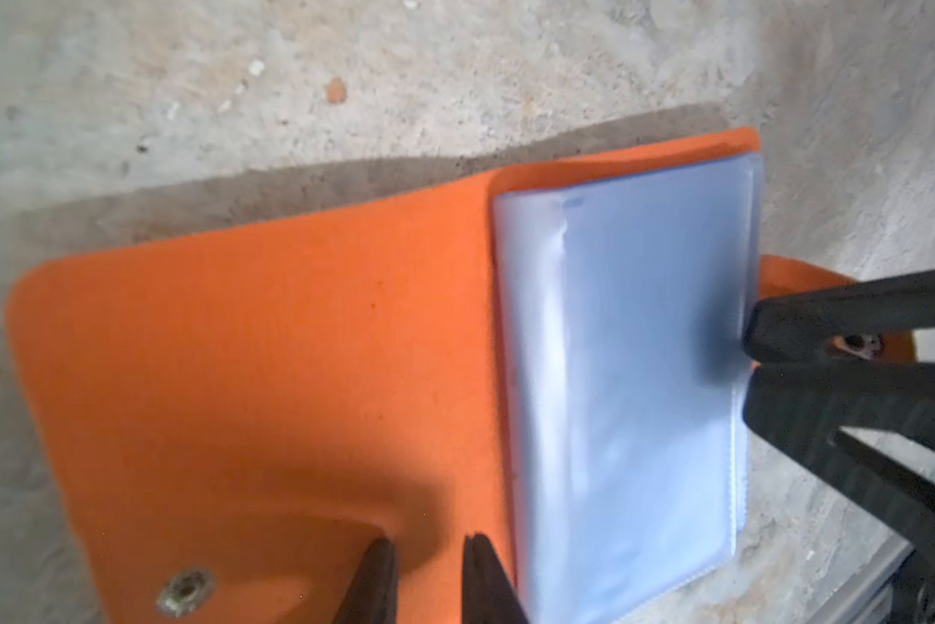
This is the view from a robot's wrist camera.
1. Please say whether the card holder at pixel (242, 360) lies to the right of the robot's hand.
nope
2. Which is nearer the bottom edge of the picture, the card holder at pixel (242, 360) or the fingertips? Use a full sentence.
The fingertips are nearer the bottom of the picture than the card holder at pixel (242, 360).
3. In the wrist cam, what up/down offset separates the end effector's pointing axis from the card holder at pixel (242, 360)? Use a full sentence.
The vertical component of the card holder at pixel (242, 360)'s offset from the gripper axis, in the wrist image, is 4.3 cm up.
